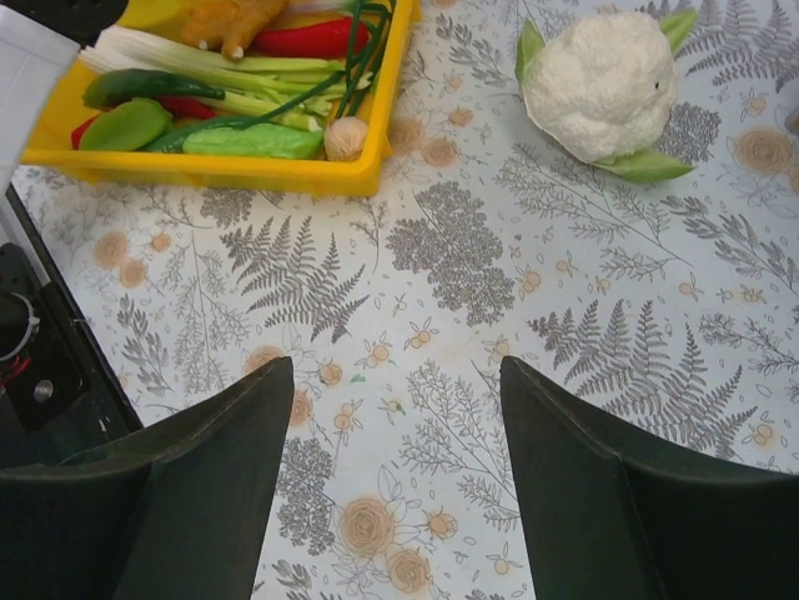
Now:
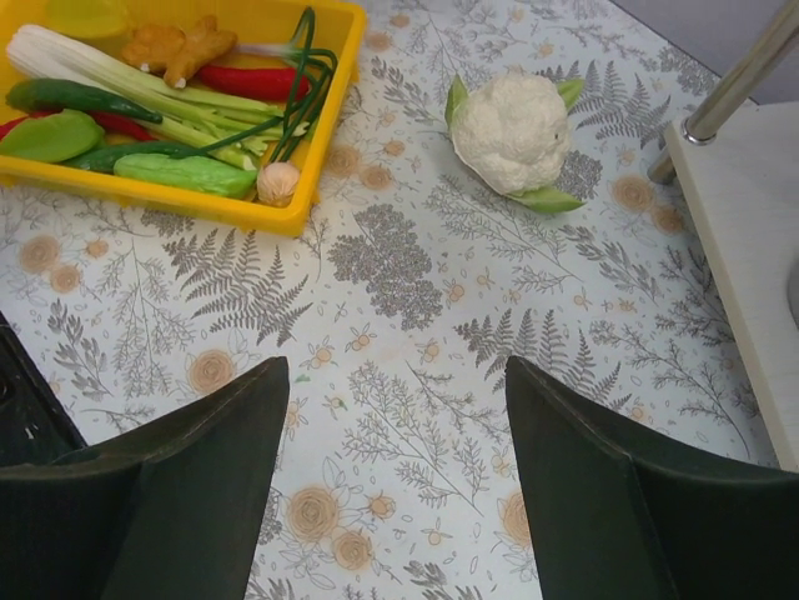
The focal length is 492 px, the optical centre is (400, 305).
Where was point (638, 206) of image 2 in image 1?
[771, 167]
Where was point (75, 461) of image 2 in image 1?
on the gripper
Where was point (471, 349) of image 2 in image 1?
[548, 348]
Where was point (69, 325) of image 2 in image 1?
[135, 320]
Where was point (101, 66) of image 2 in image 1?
[161, 57]
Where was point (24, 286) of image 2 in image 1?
[98, 282]
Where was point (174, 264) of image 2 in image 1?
[230, 256]
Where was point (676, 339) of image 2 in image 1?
out of view
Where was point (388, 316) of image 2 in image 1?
[452, 310]
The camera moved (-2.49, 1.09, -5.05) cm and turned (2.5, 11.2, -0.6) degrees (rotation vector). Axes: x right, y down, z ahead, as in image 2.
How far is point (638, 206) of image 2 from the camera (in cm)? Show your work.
In image 1: (771, 167)
Lens distortion: small
Without the rotation = (771, 167) rotated by (-2.5, -11.2, 0.6) degrees = (636, 207)
Disparity in x = 636 − 638 = -2 px, too small to triangulate
Depth ≈ 46.9 cm
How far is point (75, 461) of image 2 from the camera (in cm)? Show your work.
In image 1: it moves with the camera, so can't triangulate
Depth ≈ 7.2 cm
